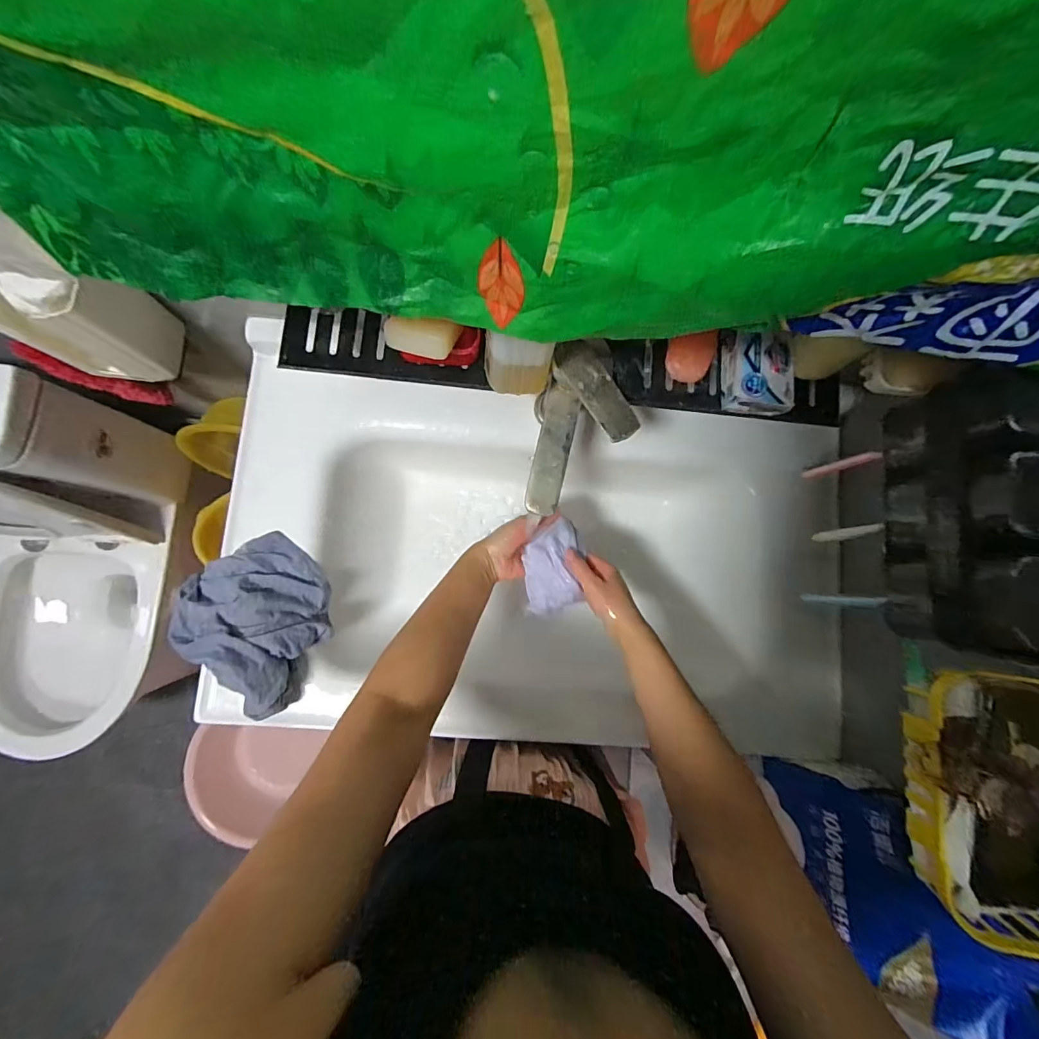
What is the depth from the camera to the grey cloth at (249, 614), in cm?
54.1
